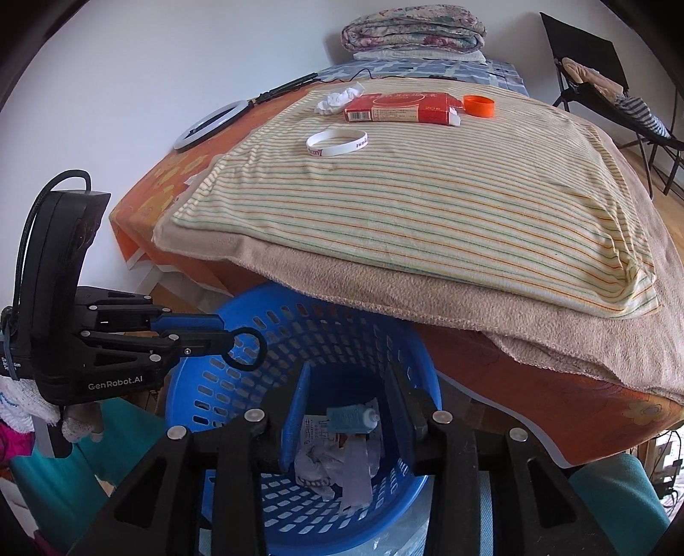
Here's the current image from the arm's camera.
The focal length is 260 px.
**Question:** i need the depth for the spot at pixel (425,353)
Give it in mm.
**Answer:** The depth is 183 millimeters.

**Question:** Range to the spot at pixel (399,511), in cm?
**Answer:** 12.5 centimeters, roughly.

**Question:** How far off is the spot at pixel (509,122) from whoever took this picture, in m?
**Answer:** Somewhere near 0.245 meters.

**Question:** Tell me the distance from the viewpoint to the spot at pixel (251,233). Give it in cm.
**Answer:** Looks like 20.4 centimeters.

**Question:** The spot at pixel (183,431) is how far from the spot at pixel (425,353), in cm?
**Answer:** approx 16.2 centimeters

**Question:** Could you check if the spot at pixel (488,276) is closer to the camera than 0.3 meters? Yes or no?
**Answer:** Yes.

